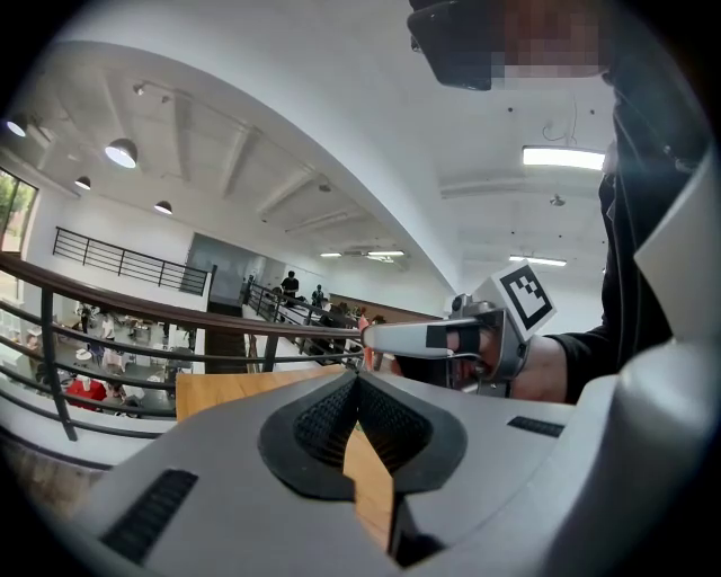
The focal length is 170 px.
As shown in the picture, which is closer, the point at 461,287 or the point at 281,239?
the point at 461,287

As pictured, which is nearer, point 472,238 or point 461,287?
point 472,238

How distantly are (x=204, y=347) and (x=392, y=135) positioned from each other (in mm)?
4104

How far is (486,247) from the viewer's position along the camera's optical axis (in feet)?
11.252

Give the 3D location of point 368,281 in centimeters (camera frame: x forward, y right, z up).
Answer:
(596.0, 36.6, 29.0)

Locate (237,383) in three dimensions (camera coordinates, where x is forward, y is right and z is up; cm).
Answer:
(58.8, -52.4, -40.9)

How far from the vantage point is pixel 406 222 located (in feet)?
5.460

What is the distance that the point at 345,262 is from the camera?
665.8 cm

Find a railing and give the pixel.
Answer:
(168, 321)

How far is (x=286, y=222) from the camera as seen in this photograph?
527.0 cm

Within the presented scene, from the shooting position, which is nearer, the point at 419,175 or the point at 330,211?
the point at 419,175

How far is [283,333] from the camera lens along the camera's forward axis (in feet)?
3.046

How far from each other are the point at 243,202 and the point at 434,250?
547.7 centimetres

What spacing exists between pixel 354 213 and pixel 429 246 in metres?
2.379

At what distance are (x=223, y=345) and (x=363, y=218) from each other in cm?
452.1

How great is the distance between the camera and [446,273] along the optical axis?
300.0cm

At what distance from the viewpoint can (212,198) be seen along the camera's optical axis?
370.1 centimetres

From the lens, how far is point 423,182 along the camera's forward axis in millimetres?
1953
